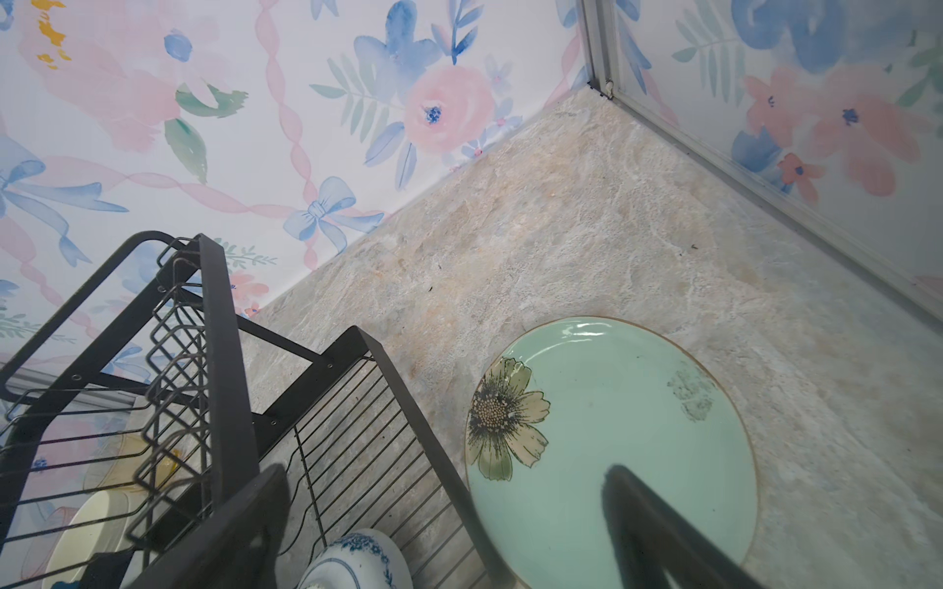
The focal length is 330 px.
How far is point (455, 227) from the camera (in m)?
0.50
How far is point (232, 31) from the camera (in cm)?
40.6
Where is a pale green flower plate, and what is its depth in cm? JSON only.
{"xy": [612, 433], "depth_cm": 26.5}
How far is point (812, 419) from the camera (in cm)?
22.7
